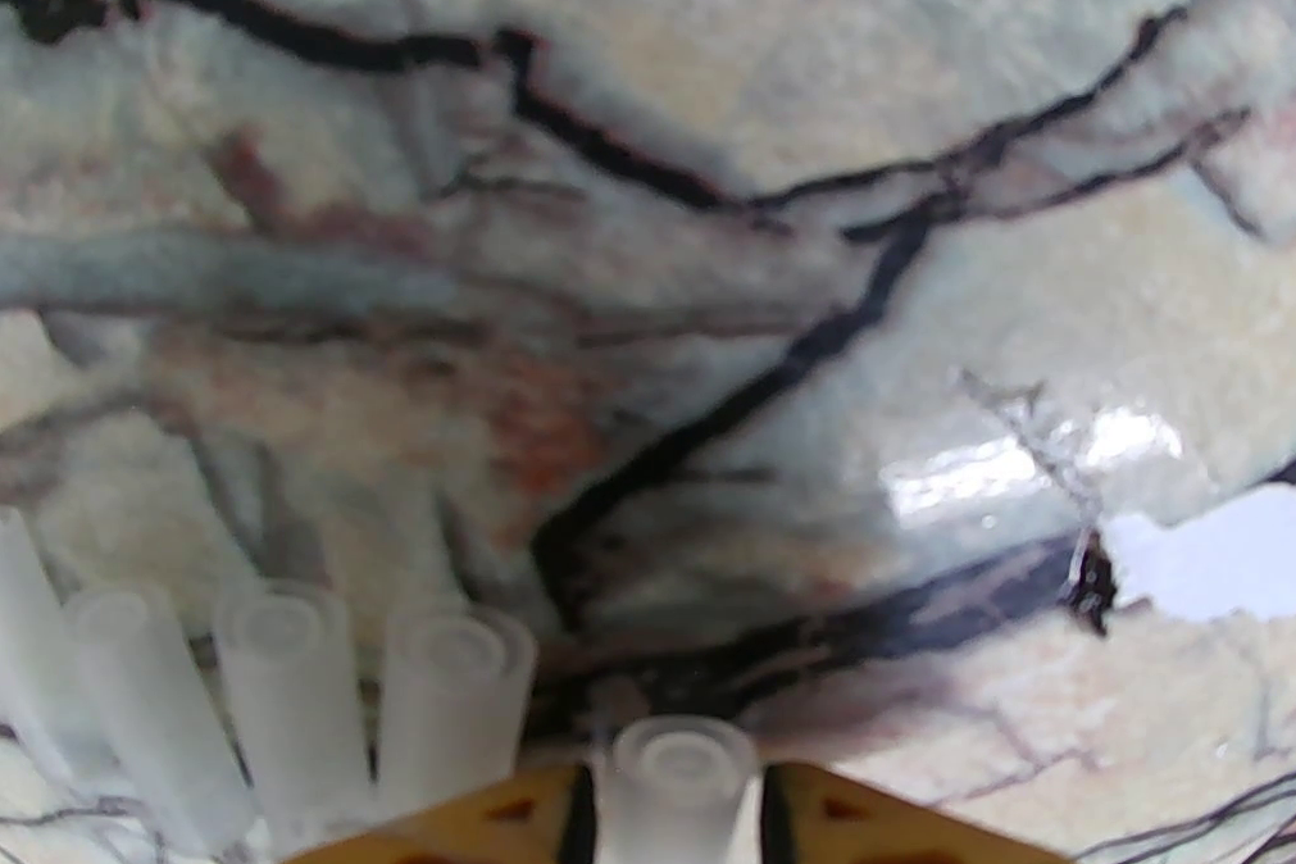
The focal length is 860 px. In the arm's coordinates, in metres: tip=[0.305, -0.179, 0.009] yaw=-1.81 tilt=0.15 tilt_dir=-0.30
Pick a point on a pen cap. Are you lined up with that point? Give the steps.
Pen cap: pixel (682, 833)
Where the gripper would land: (636, 767)
Error right in the image ≈ 0.005 m
Error up in the image ≈ -0.002 m
Image right, in the arm's axes = (cos(yaw), sin(yaw)) = (cos(-1.81), sin(-1.81)) = (-0.237, -0.972)
Image up, in the arm's axes = (-sin(yaw), cos(yaw)) = (0.972, -0.237)
Move = error right × image right + error up × image up = 0.005 × (-0.237, -0.972) + (-0.002) × (0.972, -0.237) = (-0.003, -0.004) m
Target = tip + move = (0.305, -0.179) + (-0.003, -0.004) = (0.302, -0.183) m
Distance to move = √((-0.003)² + (-0.004)²) = 0.005 m
Lined up (within 0.02 m)? 0.005 < 0.02, so yes
